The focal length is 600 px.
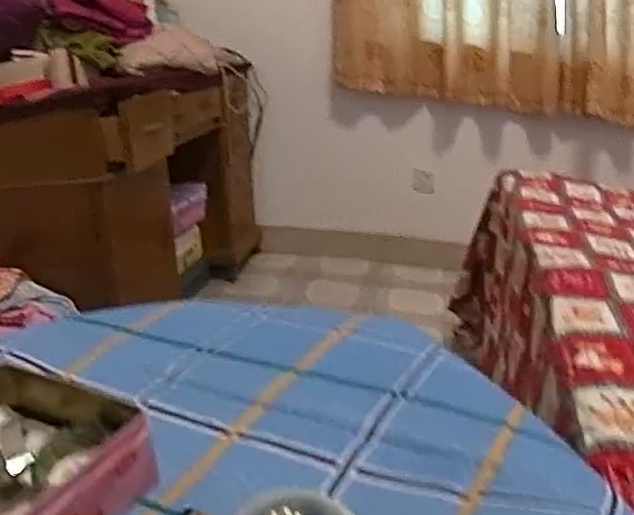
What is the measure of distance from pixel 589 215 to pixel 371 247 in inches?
57.10

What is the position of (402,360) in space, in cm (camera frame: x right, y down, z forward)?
(6.5, 7.5, 44.6)

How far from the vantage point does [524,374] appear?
765 mm

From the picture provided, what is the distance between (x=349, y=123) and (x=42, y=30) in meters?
1.20

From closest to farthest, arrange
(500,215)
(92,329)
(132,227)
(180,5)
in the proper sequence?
1. (92,329)
2. (500,215)
3. (132,227)
4. (180,5)

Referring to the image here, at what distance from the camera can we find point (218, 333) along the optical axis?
0.49 meters

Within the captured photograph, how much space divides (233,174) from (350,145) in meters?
0.48

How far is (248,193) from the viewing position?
92.67 inches

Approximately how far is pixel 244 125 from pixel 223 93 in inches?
9.66

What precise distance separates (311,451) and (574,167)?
2145 millimetres

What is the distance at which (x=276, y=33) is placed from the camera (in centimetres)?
221.4

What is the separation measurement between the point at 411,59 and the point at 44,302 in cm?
152.4

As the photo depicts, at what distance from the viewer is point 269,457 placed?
0.35 m

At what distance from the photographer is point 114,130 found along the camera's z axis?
1.25 meters

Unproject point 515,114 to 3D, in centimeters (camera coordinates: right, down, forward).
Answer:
(75.5, -57.5, 215.7)

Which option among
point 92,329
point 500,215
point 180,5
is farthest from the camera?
point 180,5

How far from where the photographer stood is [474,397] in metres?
0.40

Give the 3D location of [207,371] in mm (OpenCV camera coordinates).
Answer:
(-82, 85, 436)

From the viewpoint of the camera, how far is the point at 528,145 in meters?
2.19

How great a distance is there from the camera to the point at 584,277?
70.1cm

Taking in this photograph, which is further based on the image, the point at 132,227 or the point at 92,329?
the point at 132,227

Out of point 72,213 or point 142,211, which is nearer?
point 72,213
